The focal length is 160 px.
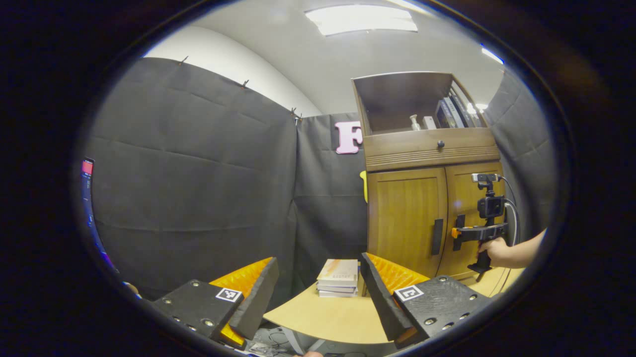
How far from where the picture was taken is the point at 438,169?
39.4 centimetres

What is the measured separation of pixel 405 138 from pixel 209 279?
1160 mm

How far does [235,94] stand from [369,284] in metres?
1.321

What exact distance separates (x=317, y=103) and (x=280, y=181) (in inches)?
82.55

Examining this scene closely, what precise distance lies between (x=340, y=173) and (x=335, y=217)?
1.169 feet

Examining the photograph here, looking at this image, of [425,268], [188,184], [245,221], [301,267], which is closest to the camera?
[425,268]

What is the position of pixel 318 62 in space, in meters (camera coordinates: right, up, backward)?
(0.006, 1.857, -1.623)

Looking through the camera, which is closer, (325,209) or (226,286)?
(226,286)

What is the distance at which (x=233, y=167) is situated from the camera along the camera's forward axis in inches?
32.50

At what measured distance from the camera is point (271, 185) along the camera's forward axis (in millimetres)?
1026

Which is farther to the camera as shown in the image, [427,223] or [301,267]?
[301,267]

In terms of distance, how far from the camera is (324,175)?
116.2cm

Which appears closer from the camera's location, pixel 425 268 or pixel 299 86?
pixel 425 268

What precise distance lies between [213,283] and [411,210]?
499mm

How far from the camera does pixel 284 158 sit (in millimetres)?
1198

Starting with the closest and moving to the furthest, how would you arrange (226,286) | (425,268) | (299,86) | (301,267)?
(226,286) < (425,268) < (301,267) < (299,86)

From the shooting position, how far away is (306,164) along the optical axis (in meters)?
1.217

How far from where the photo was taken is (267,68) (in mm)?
1496

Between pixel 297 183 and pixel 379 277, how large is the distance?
1.100m

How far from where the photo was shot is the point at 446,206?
367 millimetres

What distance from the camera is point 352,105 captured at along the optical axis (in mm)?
2405

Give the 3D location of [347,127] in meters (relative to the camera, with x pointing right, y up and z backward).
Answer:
(0.254, 0.523, -1.295)

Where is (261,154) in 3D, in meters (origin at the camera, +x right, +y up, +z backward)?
(-0.385, 0.202, -1.018)
